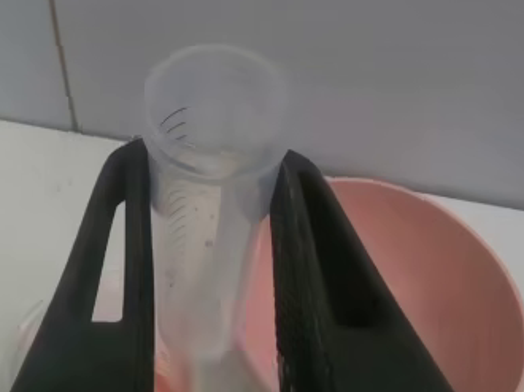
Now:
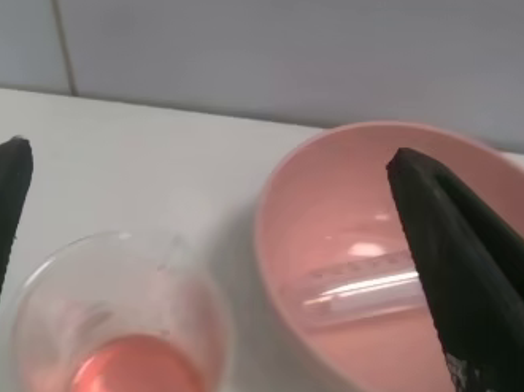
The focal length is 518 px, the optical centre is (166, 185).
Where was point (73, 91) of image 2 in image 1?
[76, 128]
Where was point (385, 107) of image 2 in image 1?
[358, 157]
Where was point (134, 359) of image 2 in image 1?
hidden
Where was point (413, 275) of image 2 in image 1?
hidden
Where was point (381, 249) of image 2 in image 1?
hidden
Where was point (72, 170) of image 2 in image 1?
[71, 205]
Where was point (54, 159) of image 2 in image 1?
[55, 193]
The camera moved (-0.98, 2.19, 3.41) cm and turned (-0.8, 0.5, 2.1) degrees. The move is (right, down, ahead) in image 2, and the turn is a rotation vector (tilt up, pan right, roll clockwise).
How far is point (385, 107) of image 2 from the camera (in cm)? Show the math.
In image 1: (358, 157)
Lens distortion: small
Without the rotation = (358, 157) rotated by (0.8, -0.5, -2.1) degrees = (352, 143)
Parallax in y = 143 − 107 = 36 px
Pixels from centre = 143 − 185 = -42 px
Depth = (focal length × move down − pixels from centre × move ahead) / parallax = (518 × 2.19 − (-42) × 3.41) / 36 = (1134.42 − (-143.22)) / 36 = 1277.64 / 36 = 35.5 cm
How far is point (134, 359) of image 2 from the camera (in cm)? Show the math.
In image 1: hidden, so can't triangulate
Estimated depth ≈ 27.0 cm
